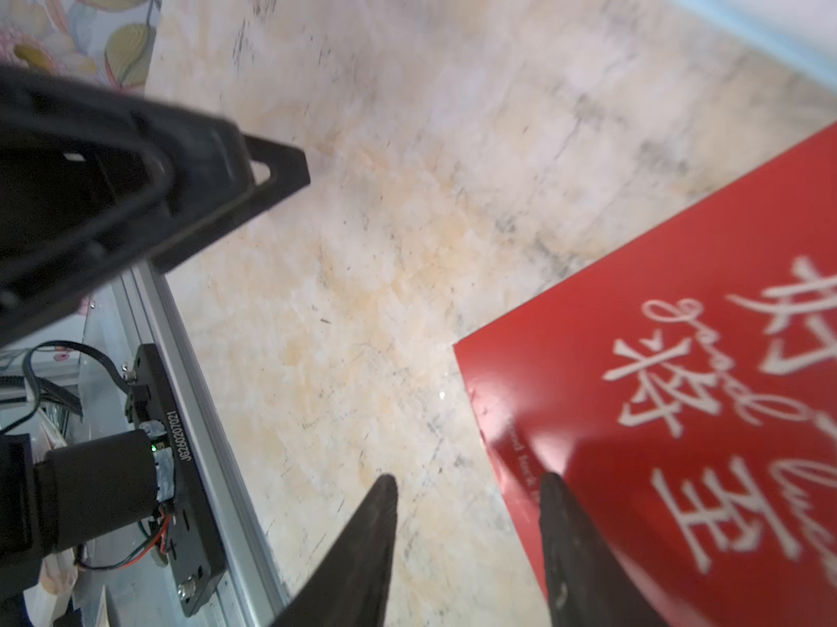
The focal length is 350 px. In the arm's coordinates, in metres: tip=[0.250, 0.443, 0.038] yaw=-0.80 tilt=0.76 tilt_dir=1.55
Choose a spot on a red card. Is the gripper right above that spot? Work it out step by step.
Red card: pixel (738, 382)
Going straight down, the gripper lands at: (507, 471)
Offset right in the picture ≈ 0.060 m
Offset up in the picture ≈ 0.033 m
Picture right, in the arm's axes = (cos(yaw), sin(yaw)) = (cos(-0.80), sin(-0.80)) = (0.697, -0.717)
Picture up, in the arm's axes = (-sin(yaw), cos(yaw)) = (0.717, 0.697)
Move = offset right × picture right + offset up × picture up = 0.060 × (0.697, -0.717) + 0.033 × (0.717, 0.697) = (0.065, -0.020) m
New position = tip + move = (0.250, 0.443) + (0.065, -0.020) = (0.315, 0.423) m
Length of the move = √(0.065² + (-0.020)²) = 0.068 m
Lined up (within 0.02 m)? 0.068 ≥ 0.02, so no
